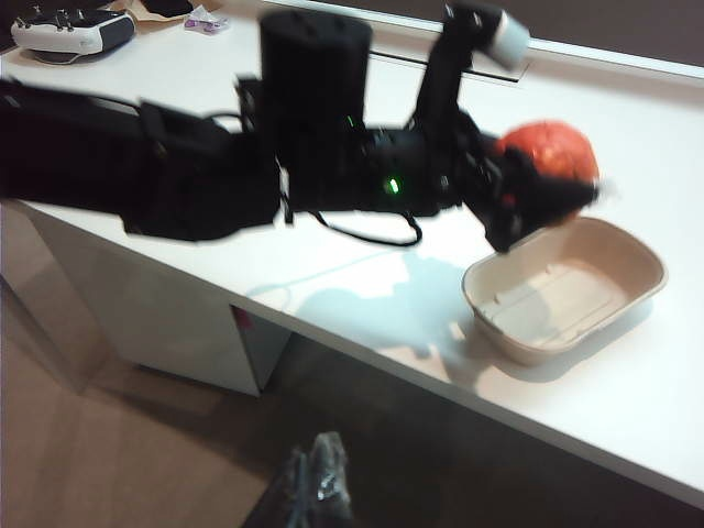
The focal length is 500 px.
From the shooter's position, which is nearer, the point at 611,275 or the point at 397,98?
the point at 611,275

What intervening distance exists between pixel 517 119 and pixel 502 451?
74.9cm

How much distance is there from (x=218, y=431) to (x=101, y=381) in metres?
0.35

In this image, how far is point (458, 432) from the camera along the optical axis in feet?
3.78

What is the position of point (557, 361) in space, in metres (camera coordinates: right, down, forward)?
(0.175, 0.087, 0.443)

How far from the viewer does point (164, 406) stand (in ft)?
3.95

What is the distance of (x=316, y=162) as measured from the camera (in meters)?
0.29

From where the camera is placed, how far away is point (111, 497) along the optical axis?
1.06 meters

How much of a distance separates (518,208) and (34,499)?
122.0 cm

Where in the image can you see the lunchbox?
(565, 288)

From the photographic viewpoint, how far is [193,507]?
3.434 ft

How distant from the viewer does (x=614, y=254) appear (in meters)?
0.49

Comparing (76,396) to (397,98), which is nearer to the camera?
(397,98)

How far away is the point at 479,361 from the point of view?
445mm

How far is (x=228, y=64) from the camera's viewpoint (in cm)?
87.3

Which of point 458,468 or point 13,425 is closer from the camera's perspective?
point 458,468

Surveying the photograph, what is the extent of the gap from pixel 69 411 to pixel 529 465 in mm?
1077

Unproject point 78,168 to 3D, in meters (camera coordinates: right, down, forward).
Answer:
(-0.141, -0.047, 0.253)
